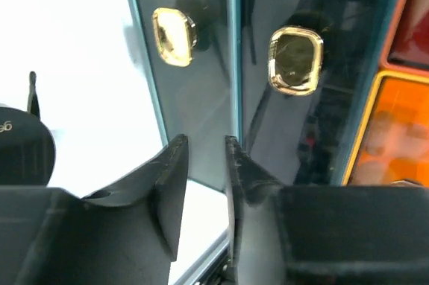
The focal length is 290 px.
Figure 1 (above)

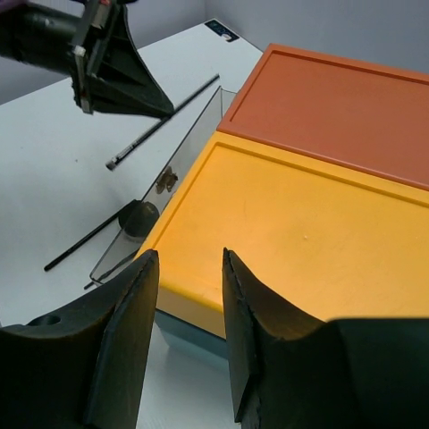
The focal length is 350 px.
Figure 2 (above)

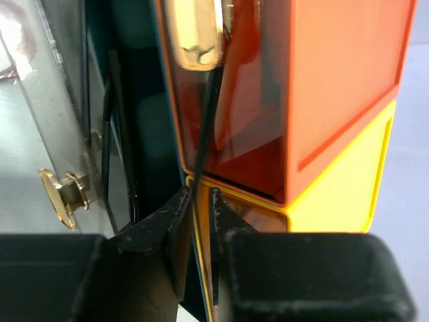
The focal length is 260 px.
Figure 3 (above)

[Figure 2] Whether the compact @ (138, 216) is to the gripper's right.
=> no
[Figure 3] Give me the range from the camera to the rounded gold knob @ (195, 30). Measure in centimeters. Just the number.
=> 10.0
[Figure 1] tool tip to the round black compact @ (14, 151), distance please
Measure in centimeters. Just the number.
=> 8.9
